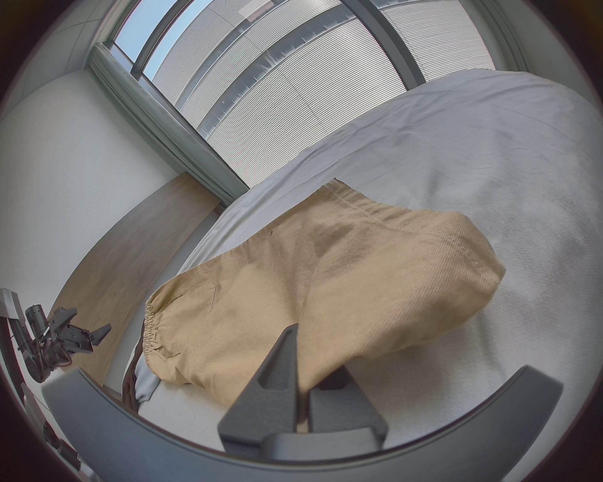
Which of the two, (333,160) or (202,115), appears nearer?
(333,160)

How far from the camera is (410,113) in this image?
0.28 meters

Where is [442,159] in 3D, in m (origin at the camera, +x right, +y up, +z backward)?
(0.157, 0.090, -0.132)

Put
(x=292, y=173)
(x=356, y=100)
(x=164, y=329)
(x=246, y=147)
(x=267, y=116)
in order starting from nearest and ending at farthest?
(x=164, y=329), (x=292, y=173), (x=356, y=100), (x=267, y=116), (x=246, y=147)

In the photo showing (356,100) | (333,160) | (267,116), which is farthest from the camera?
(267,116)

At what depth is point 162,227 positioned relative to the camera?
0.82 metres

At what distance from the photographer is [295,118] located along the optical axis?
88.3 centimetres

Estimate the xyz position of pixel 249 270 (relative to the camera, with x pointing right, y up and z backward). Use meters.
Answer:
(-0.066, -0.038, -0.202)

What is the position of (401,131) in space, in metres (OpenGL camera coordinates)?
(0.193, 0.211, -0.245)

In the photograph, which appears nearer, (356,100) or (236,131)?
(356,100)

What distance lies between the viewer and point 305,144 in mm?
982

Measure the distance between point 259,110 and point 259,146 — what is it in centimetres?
24.2

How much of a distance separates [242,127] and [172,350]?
1.24 meters

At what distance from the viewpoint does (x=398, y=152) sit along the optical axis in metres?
0.20

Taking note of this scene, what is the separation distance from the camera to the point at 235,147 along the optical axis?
3.401 ft

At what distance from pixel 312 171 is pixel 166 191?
1096 millimetres

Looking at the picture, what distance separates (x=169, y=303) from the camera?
0.815 ft

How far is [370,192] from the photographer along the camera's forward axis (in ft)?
0.60

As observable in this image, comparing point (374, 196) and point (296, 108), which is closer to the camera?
point (374, 196)

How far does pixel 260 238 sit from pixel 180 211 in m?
1.07

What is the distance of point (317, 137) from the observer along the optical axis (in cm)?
94.4

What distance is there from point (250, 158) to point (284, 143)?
0.27 meters

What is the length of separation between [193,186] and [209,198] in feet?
0.52
